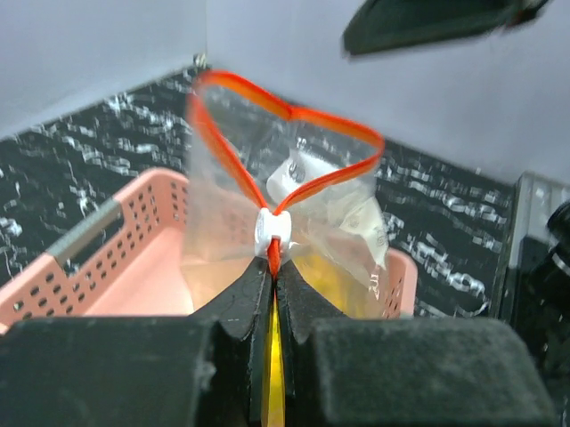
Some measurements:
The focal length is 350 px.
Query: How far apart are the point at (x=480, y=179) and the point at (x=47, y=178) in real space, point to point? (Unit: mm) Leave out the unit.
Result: 681
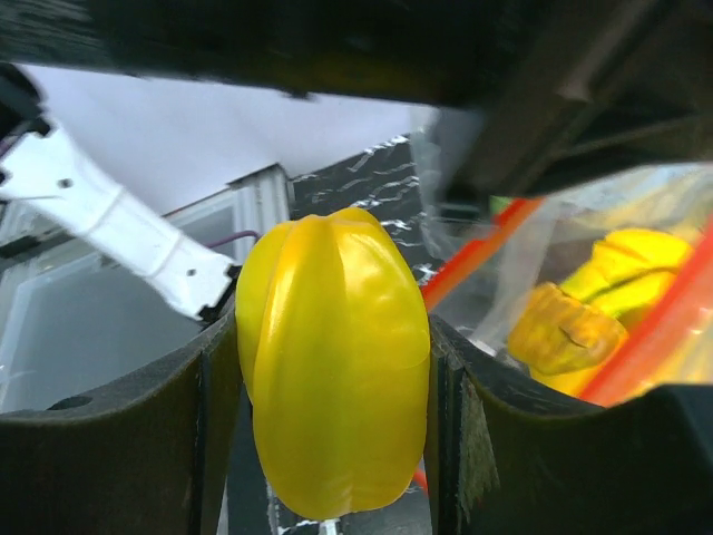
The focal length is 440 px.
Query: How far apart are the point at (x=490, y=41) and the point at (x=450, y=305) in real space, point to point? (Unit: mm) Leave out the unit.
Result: 430
